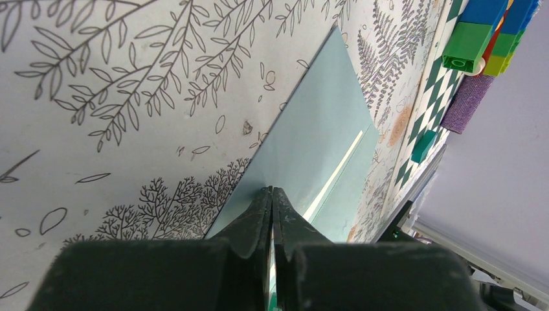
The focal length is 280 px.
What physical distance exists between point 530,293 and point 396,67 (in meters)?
0.80

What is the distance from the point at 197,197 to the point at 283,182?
6.1 centimetres

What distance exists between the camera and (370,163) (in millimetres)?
278

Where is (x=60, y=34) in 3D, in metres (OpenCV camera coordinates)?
(-0.048, -0.028, 0.062)

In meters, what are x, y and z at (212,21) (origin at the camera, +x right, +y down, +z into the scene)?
(-0.020, -0.044, 0.088)

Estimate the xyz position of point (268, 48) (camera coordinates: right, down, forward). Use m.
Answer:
(-0.003, -0.044, 0.110)

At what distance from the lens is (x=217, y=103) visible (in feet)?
0.34

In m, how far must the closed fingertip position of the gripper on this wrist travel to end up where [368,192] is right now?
0.20

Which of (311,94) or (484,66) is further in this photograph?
(484,66)

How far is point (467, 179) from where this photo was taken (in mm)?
701

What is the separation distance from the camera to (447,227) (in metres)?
0.81

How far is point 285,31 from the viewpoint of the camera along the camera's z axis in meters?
0.11

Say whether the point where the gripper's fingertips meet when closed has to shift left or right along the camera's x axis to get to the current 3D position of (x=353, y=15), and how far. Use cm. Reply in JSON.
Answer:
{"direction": "right", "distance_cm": 4.3}

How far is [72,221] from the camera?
81 mm

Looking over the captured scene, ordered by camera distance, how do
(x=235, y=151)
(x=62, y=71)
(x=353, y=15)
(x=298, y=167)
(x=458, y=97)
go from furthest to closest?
(x=458, y=97) > (x=298, y=167) > (x=353, y=15) > (x=235, y=151) > (x=62, y=71)

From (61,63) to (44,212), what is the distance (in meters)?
0.04

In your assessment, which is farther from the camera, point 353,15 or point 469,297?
point 353,15

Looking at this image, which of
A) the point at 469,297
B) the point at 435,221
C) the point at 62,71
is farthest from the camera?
the point at 435,221

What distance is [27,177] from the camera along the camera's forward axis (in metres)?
0.07

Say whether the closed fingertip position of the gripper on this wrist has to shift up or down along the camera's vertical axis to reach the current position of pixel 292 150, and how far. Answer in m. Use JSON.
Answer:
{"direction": "up", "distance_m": 0.023}

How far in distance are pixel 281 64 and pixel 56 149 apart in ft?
0.28

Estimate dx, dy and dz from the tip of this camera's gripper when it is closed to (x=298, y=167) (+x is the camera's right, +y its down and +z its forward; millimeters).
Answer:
(16, -13, 20)

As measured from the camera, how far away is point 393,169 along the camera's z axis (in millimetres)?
365

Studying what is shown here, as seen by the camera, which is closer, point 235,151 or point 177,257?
point 177,257

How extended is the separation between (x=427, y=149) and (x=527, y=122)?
318 mm

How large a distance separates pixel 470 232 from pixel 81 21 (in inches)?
37.23

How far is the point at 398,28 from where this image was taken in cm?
19.4
